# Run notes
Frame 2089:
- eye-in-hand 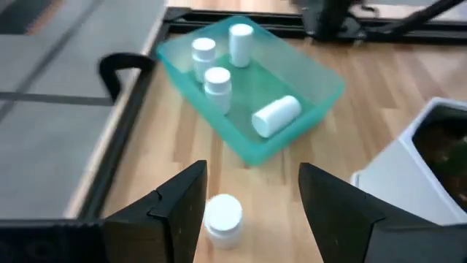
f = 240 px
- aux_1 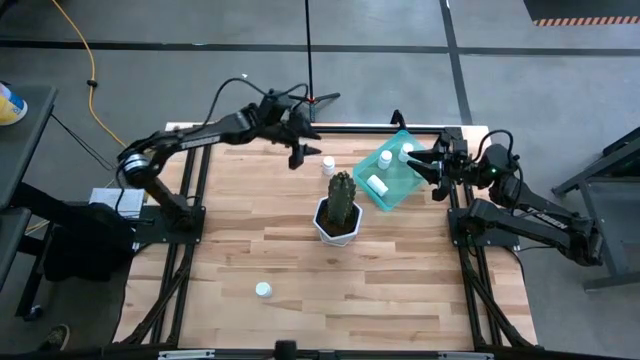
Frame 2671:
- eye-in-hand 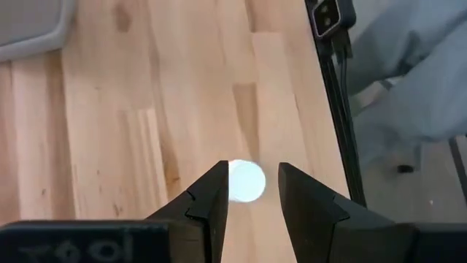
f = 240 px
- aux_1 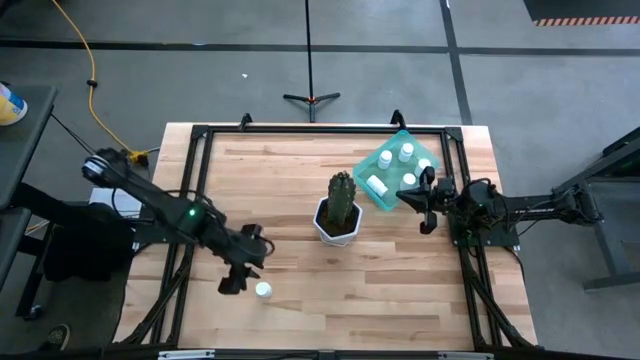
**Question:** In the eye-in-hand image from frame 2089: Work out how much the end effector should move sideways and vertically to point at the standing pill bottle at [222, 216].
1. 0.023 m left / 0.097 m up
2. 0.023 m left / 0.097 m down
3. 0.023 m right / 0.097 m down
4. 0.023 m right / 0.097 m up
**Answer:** 2. 0.023 m left / 0.097 m down

